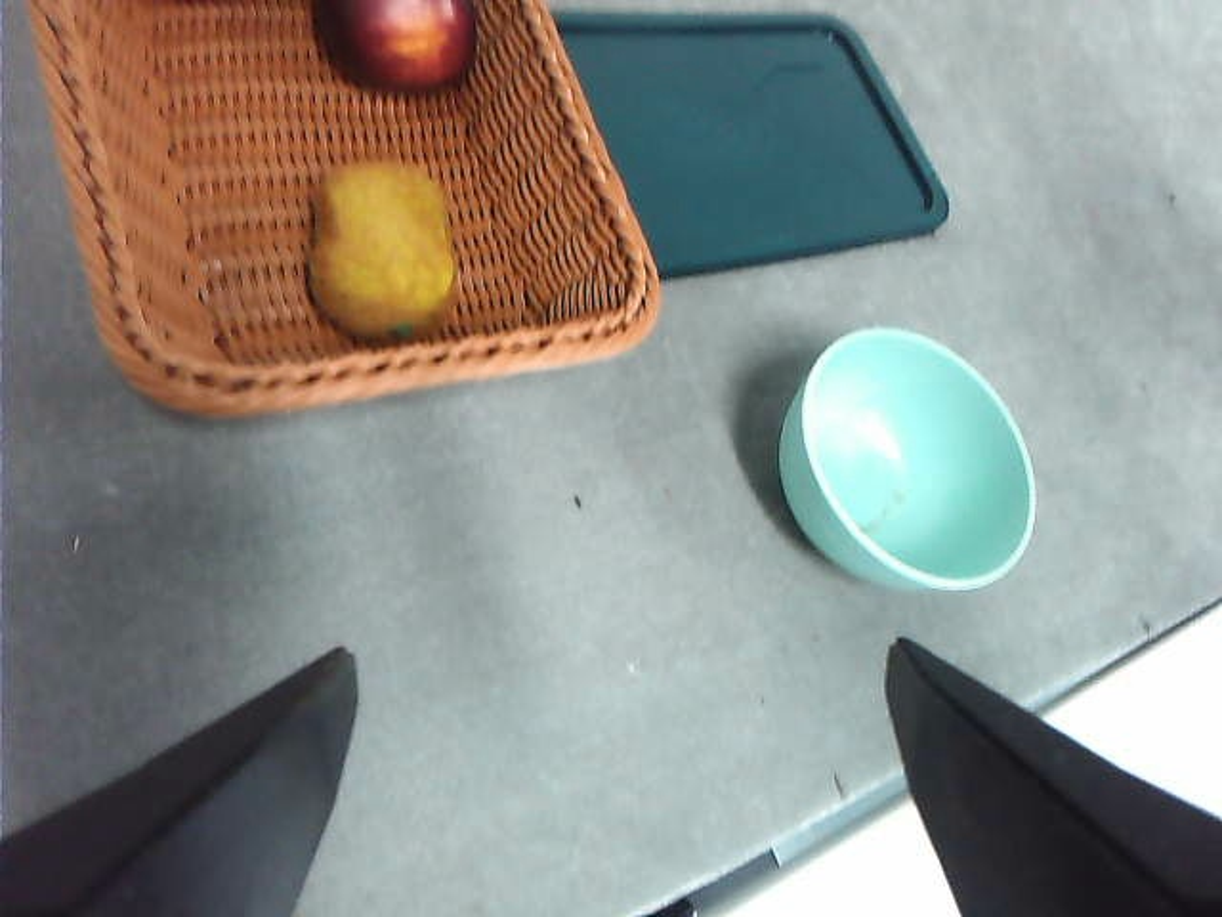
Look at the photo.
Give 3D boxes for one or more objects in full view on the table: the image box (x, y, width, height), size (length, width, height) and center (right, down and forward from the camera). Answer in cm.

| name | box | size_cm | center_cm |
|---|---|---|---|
| mint green bowl | [779, 329, 256, 261] | [11.9, 11.8, 5.5] | [12.9, 0.6, 40.1] |

